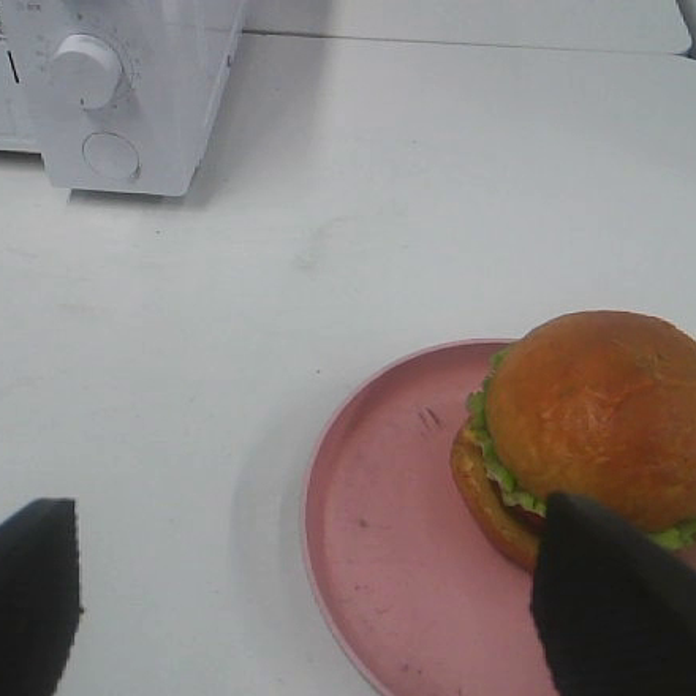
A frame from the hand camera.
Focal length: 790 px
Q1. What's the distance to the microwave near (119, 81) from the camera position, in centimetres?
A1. about 45.4 centimetres

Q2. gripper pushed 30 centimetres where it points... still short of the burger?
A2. no

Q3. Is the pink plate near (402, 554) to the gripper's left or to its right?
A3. right

